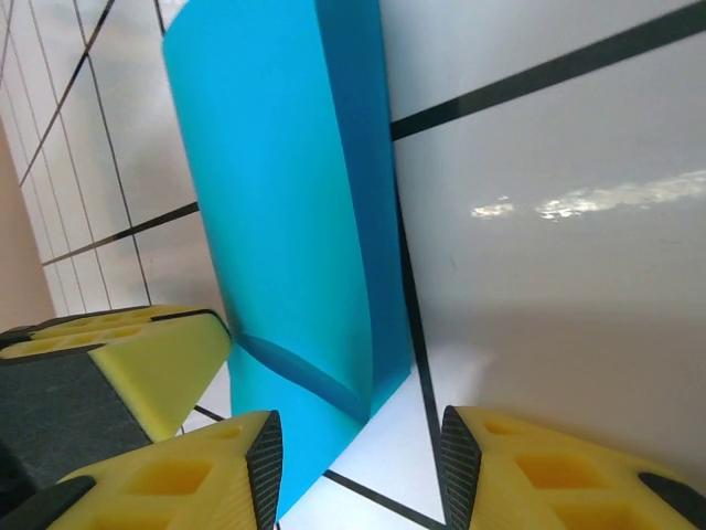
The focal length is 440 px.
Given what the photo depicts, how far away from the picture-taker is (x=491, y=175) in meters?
0.081

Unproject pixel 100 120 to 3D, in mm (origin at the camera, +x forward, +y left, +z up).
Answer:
(245, 143, 84)

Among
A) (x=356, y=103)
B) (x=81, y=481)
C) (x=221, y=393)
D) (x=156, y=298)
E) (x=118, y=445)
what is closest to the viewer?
(x=81, y=481)

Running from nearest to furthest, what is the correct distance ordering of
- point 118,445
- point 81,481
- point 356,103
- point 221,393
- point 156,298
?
point 81,481, point 356,103, point 118,445, point 221,393, point 156,298

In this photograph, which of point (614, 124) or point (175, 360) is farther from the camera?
point (175, 360)

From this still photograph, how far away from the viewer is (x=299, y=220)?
0.106 m

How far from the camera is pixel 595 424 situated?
7.7cm

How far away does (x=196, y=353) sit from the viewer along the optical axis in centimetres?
13.8

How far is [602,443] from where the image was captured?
77mm

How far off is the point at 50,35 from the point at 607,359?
361mm

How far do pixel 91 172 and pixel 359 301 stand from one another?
10.45 inches

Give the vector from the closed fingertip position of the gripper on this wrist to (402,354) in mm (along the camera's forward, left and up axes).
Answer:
(10, -10, 14)

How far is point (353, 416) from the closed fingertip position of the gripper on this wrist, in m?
0.017

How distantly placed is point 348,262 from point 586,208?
1.91 inches

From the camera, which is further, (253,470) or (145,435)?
(145,435)

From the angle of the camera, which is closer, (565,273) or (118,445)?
(565,273)

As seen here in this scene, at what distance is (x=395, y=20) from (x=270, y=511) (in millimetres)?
105

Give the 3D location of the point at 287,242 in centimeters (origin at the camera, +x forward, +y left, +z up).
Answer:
(11.2, 1.7, 0.7)

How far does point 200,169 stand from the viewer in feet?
0.448

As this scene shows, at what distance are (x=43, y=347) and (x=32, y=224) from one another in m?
0.508

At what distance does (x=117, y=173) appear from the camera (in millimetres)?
245

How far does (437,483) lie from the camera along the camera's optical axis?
11.0 centimetres

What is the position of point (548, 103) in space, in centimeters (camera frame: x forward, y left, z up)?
(7.1, -3.2, 2.7)

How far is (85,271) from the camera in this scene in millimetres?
366

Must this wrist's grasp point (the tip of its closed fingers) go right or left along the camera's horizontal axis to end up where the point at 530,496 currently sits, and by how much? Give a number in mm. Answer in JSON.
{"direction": "right", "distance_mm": 22}

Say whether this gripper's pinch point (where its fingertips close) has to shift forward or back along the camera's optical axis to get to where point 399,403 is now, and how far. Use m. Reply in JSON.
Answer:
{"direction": "forward", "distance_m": 0.021}

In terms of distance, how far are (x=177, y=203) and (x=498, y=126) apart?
0.505 feet
